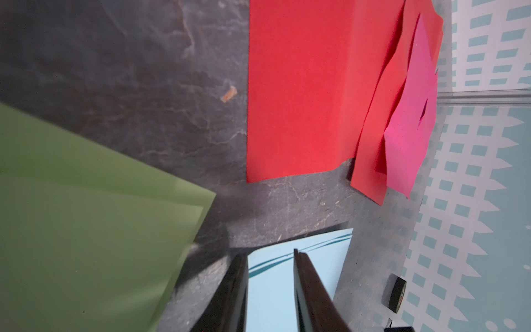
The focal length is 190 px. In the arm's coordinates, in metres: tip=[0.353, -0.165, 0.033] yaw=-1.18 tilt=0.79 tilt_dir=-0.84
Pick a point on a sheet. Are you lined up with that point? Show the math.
Sheet: pixel (410, 128)
Going straight down, the gripper lands at: (247, 248)
Error right in the picture ≈ 0.306 m
Error up in the picture ≈ 0.049 m
Picture right, in the arm's axes = (cos(yaw), sin(yaw)) = (cos(-1.18), sin(-1.18)) = (0.381, -0.925)
Picture up, in the arm's axes = (-sin(yaw), cos(yaw)) = (0.925, 0.381)
Move = error right × picture right + error up × picture up = 0.306 × (0.381, -0.925) + 0.049 × (0.925, 0.381) = (0.162, -0.264) m
New position = tip + move = (0.353, -0.165) + (0.162, -0.264) = (0.515, -0.429) m
Distance to move = √(0.162² + (-0.264)²) = 0.310 m
Lined up (within 0.02 m)? 0.310 ≥ 0.02, so no
